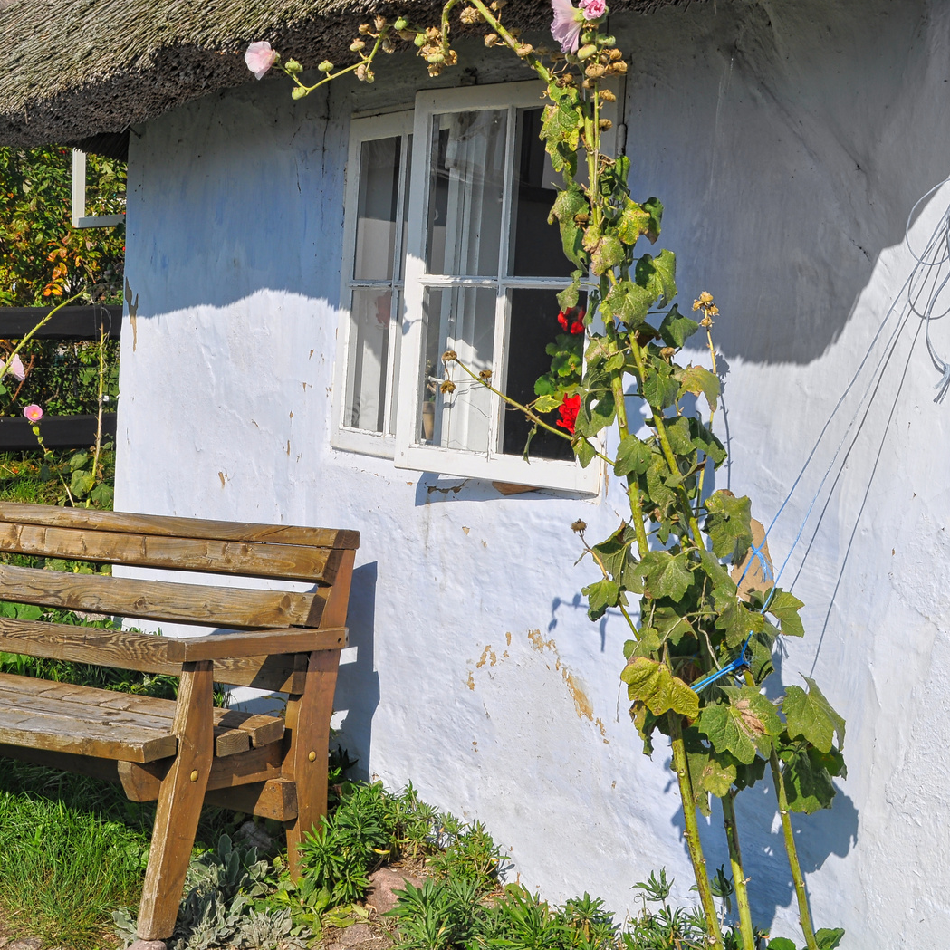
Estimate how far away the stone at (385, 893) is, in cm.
297.3
